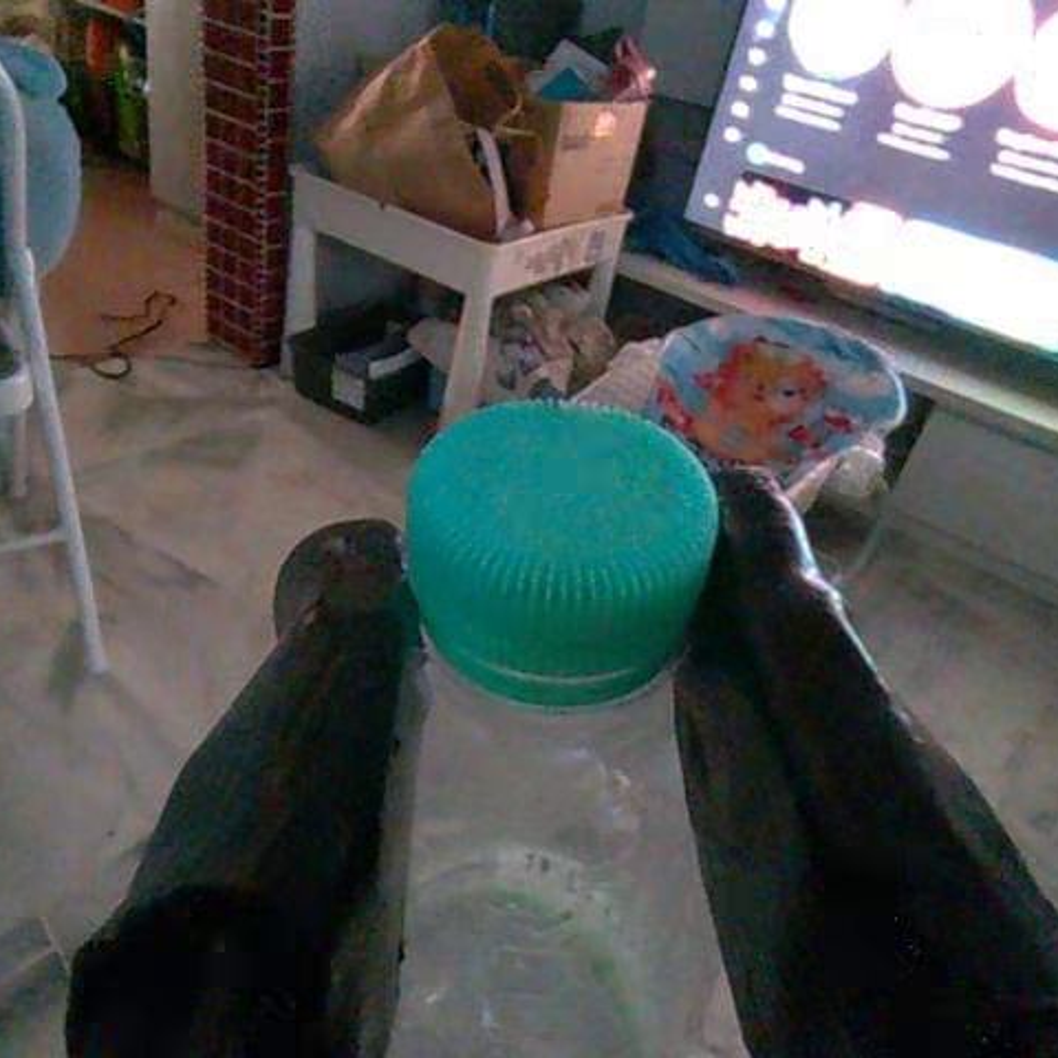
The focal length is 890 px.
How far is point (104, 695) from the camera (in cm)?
104.8
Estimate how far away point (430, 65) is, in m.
1.32
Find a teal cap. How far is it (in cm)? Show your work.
Pixel: (563, 519)
Opposite edges: (409, 540), (705, 570)
Size in pixels = sqrt((705 - 409)^2 + (570 - 540)^2) = 298 px
Physical size ≈ 2.6 cm
Distance from the camera = focal length * physical size / size in pixels = 890 * 2.6 / 298 = 7.8 cm
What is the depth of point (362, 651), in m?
0.07
